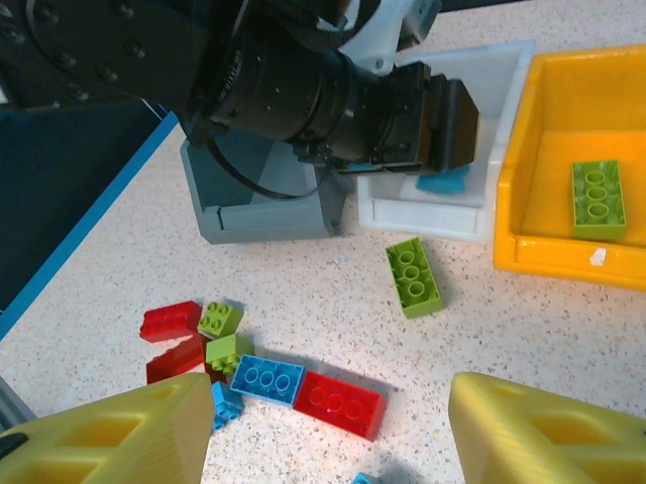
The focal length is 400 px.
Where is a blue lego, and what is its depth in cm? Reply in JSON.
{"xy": [265, 378], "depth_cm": 33.2}
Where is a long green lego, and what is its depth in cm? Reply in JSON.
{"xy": [420, 297], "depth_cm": 31.5}
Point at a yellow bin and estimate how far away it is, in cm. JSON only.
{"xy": [581, 110], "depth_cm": 33.8}
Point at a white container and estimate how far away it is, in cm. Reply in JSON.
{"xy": [492, 71], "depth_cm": 36.6}
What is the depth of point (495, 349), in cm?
28.9
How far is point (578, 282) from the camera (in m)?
0.291
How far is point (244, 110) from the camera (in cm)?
18.6
